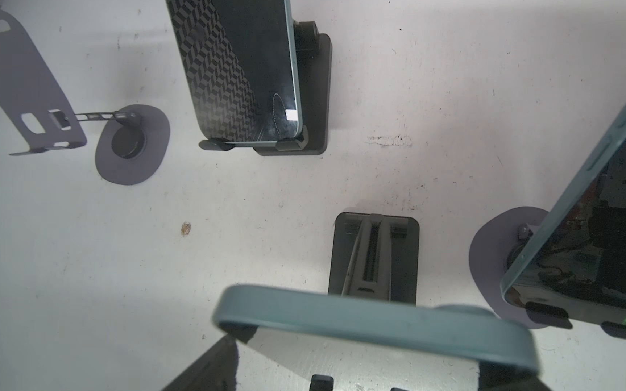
Question: So how far away from us is the spot at (437, 20) in this picture?
Answer: 229 mm

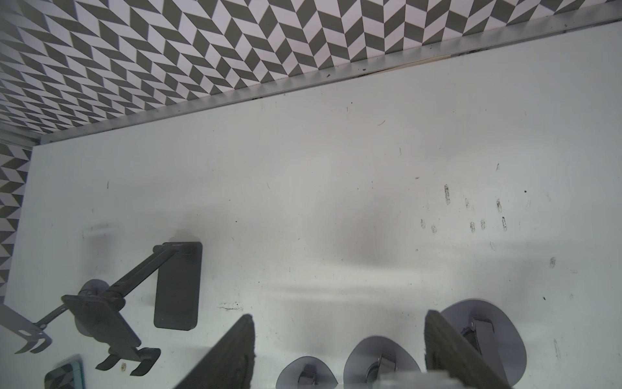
Question: So how far away from us is the spot at (363, 340) in this picture?
Answer: 249 mm

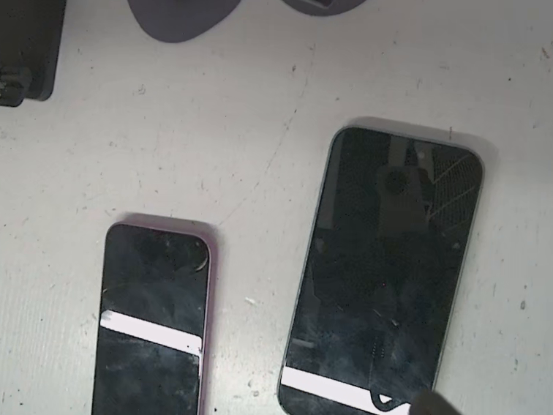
Question: So how far away from us is the spot at (495, 339) in this picture?
Answer: 262 mm

